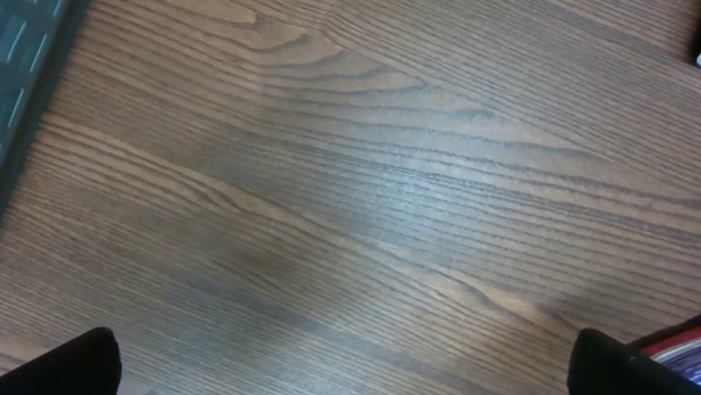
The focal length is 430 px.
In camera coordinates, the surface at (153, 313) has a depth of 30.8 cm.
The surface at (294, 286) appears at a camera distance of 31.4 cm.
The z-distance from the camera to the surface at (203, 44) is 30.7 cm.
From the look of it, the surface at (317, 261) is 31.5 cm from the camera.
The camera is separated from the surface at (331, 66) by 31.3 cm.
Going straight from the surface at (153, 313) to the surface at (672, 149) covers 40.6 cm.
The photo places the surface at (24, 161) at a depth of 29.9 cm.
